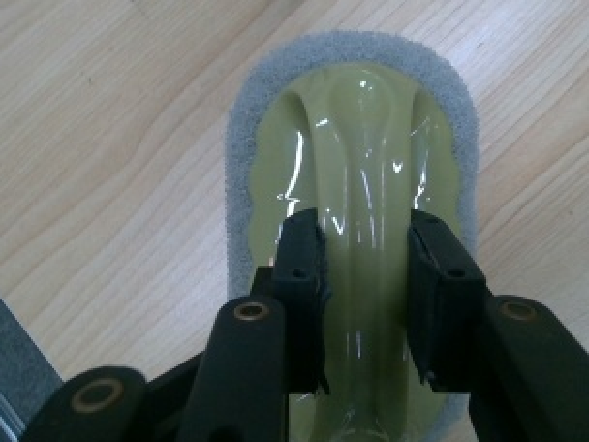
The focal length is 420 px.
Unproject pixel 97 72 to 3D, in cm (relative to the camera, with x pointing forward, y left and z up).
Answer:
(21.3, 9.7, 7.4)

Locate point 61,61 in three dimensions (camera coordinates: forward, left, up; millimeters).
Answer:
(218, 117, 81)

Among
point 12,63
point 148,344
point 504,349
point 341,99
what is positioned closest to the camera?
point 504,349

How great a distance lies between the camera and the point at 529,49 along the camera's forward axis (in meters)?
0.18

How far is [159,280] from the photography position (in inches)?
7.99

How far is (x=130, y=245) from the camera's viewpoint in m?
0.21

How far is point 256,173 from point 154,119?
11.6 cm

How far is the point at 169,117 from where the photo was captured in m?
0.21

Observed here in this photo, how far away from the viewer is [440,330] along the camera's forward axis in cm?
7.7

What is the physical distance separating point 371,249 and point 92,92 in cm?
18.3

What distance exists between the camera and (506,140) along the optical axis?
17.7cm

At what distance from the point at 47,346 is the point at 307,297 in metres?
0.19

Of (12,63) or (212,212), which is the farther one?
(12,63)

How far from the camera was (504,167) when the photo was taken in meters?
0.18

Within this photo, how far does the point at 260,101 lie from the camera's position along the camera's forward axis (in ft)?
0.39

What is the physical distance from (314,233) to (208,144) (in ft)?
0.41

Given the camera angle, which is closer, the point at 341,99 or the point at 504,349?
the point at 504,349
